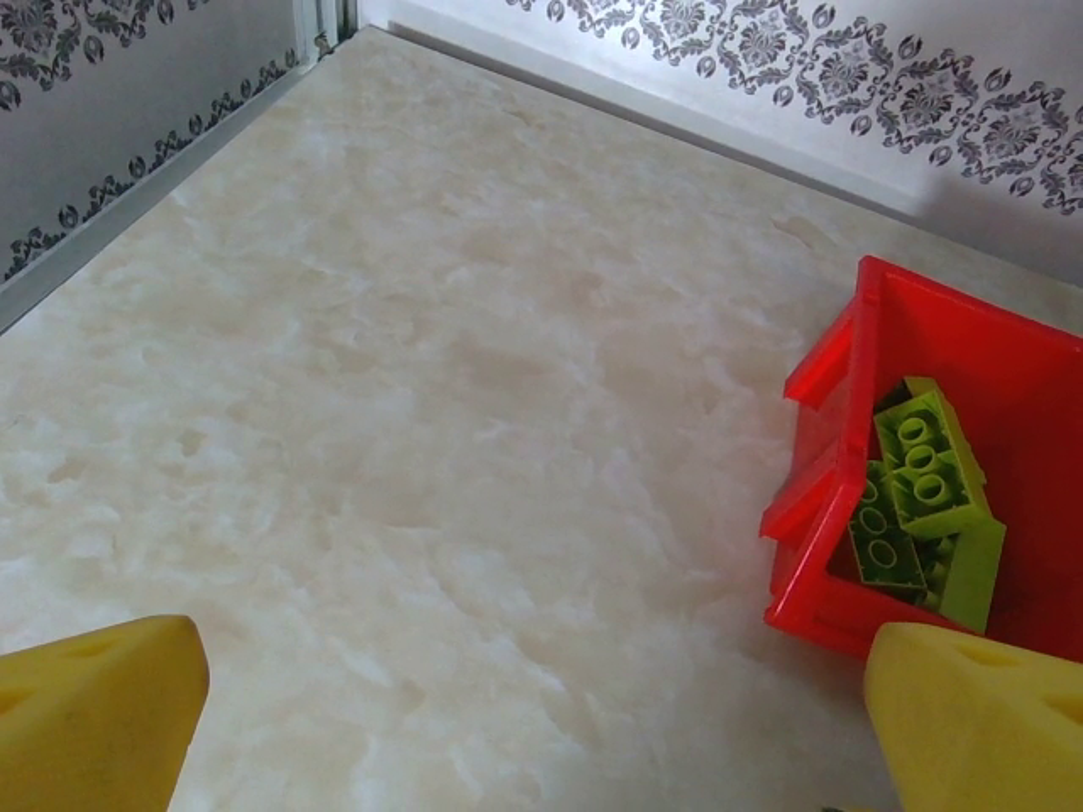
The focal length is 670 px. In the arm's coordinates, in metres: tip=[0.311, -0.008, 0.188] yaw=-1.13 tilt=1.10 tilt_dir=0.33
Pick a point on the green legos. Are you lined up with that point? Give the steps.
Green legos: pixel (914, 491)
Spot straight below the gripper: (427, 799)
Offset right in the image ≈ 0.204 m
Offset up in the image ≈ 0.121 m
Image right, in the arm's axes = (cos(yaw), sin(yaw)) = (cos(-1.13), sin(-1.13)) = (0.427, -0.904)
Image up, in the arm's axes = (-sin(yaw), cos(yaw)) = (0.904, 0.427)
Move = offset right * image right + offset up * image up = 0.204 * (0.427, -0.904) + 0.121 * (0.904, 0.427) = (0.196, -0.133) m
Goal = tip + move = (0.311, -0.008) + (0.196, -0.133) = (0.507, -0.141) m
Distance to move = sqrt(0.196^2 + (-0.133)^2) = 0.237 m
Lined up (within 0.02 m)? 0.237 >= 0.02, so no
